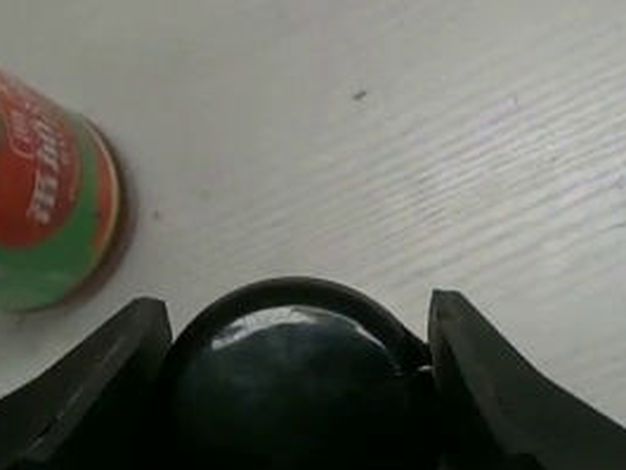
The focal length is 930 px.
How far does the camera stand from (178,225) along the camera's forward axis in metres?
0.242

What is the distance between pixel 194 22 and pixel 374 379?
15.1cm

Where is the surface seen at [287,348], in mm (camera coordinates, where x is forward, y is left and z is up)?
(125, 3, -15)

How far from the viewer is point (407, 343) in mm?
128

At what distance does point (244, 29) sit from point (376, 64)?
0.120 feet

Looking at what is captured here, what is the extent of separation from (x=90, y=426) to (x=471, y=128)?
0.159m

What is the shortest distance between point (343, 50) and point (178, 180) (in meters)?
0.055

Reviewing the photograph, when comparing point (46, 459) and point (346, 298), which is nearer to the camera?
point (46, 459)

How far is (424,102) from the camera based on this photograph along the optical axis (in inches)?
9.38

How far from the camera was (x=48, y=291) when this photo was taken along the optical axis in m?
0.216

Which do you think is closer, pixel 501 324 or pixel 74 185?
pixel 74 185

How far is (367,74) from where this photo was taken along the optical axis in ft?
0.790

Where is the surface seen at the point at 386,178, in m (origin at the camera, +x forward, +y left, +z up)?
(0.237, -0.019, 0.015)

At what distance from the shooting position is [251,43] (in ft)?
0.804

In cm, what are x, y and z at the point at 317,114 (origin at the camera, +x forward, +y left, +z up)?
(24.1, -0.1, 3.1)

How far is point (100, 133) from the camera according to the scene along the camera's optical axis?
24.7 centimetres

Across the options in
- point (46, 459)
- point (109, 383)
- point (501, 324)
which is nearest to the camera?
point (46, 459)

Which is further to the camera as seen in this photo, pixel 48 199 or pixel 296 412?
pixel 48 199

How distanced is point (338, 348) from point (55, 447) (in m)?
0.046

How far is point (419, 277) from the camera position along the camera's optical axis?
234 mm

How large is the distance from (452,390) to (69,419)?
48 millimetres

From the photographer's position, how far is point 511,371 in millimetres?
107

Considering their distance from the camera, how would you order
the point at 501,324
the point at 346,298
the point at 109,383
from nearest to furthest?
the point at 109,383
the point at 346,298
the point at 501,324
